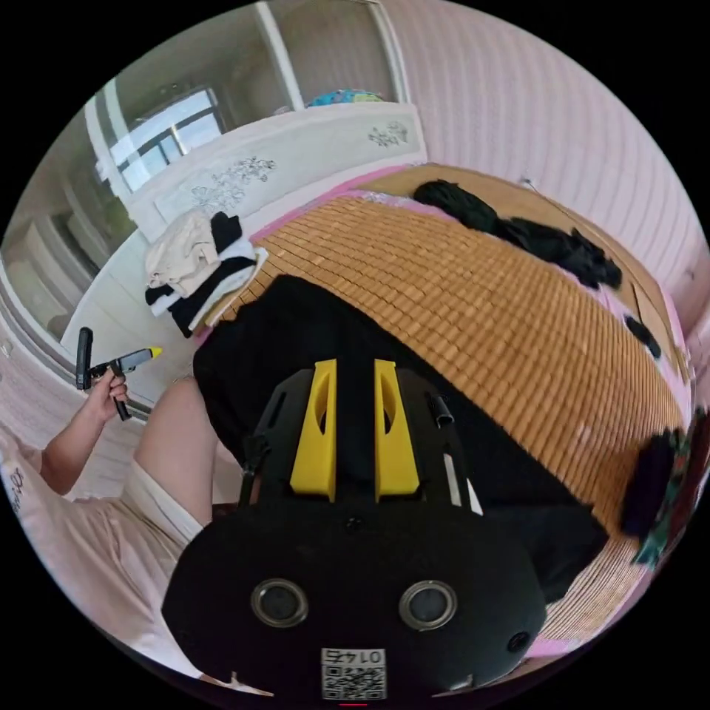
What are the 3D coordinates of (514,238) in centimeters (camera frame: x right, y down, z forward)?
(58.1, -44.1, 52.8)

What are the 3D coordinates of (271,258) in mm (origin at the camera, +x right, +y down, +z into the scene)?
(-315, -406, 725)

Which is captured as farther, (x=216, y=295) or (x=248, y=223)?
(x=248, y=223)

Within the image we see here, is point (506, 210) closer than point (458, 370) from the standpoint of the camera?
No

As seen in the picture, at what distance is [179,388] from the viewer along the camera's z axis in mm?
416

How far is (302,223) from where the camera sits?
0.839 meters

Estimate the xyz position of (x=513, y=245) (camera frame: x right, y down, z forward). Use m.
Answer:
(0.570, -0.408, 0.532)

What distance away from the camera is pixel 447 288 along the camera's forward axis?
0.479 meters

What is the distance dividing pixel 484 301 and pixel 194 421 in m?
0.754

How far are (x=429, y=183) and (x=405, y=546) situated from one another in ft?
4.103

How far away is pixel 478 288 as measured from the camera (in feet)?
1.516

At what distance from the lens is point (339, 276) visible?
0.575m

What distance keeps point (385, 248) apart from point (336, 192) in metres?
0.770

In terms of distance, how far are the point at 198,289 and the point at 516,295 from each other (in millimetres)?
884

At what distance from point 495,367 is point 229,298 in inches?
31.01

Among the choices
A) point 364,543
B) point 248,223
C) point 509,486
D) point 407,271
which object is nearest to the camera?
point 364,543

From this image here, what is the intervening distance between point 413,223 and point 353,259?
0.314 m

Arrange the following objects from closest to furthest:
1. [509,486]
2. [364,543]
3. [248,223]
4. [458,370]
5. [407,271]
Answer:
[364,543] → [509,486] → [458,370] → [407,271] → [248,223]

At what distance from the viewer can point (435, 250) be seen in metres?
0.566

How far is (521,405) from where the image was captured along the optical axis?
308 mm

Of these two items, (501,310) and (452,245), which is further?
(452,245)

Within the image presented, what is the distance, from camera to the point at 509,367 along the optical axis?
13.70 inches

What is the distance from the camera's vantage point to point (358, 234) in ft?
2.263
